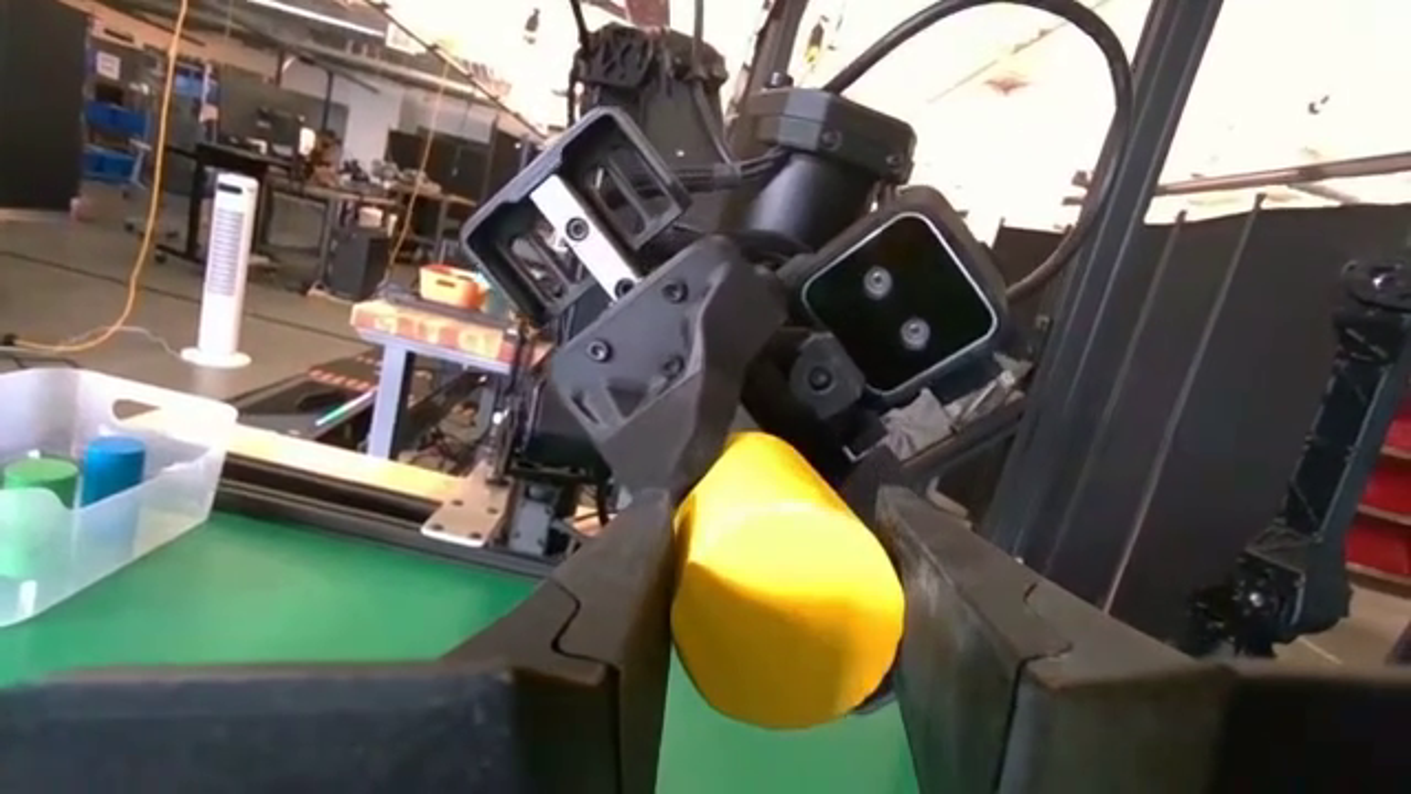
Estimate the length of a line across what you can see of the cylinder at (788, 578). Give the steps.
Real size ≈ 2.8 cm
Endpoints: (687, 673), (855, 517)
Size in pixels = sqrt((855 - 687)^2 + (673 - 517)^2) = 229 px
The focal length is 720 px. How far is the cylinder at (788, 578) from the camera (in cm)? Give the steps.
Depth = focal length * real size / size in pixels = 720 * 2.8 / 229 = 8.8 cm
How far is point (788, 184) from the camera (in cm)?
25.1
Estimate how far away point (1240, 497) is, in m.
2.23
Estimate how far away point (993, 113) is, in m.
3.99
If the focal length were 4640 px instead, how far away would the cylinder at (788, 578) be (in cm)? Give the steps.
Depth = focal length * real size / size in pixels = 4640 * 2.8 / 229 = 56.7 cm
